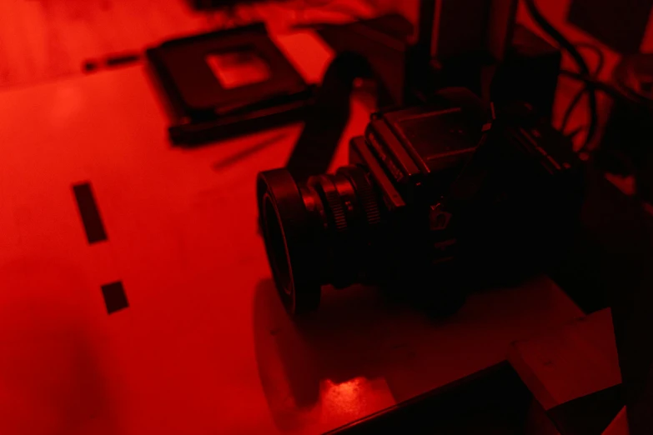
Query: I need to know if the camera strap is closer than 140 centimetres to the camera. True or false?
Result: True
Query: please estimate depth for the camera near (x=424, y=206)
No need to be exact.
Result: 48 centimetres
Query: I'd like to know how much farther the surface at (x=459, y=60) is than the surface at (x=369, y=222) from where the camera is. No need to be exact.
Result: 12 centimetres
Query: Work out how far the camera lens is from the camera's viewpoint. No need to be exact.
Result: 48 centimetres
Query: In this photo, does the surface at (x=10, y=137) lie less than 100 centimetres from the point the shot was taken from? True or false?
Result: True
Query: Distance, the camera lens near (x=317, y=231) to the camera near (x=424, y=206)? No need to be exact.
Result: 6 centimetres
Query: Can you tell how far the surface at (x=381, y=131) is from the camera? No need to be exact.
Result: 51 centimetres
